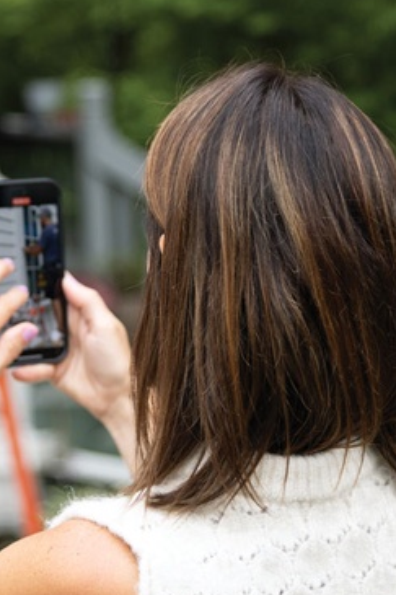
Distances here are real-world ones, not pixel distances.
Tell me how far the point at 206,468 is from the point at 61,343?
528 millimetres

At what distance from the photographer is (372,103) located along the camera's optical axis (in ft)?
30.6

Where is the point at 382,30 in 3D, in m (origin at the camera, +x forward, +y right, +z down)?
(8.95, 1.08, -1.57)

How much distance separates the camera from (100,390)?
1.66m

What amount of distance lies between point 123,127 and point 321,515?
28.9 ft

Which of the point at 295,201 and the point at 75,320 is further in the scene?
the point at 75,320

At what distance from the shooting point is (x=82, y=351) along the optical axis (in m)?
1.67

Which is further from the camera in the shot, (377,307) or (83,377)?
(83,377)

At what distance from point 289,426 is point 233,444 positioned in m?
0.05

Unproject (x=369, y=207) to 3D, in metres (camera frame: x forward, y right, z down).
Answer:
(1.15, 0.13, -0.07)

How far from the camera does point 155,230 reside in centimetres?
119

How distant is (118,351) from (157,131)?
488 millimetres

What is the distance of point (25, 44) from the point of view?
444 inches

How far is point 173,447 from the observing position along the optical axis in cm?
116

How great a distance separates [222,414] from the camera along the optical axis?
1.13m

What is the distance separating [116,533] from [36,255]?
0.60 metres

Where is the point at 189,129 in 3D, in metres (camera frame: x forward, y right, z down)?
(1.16, -0.01, -0.13)

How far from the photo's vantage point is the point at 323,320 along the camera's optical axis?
113cm

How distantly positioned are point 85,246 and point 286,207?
8848 mm

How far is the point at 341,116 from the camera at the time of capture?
1175 mm
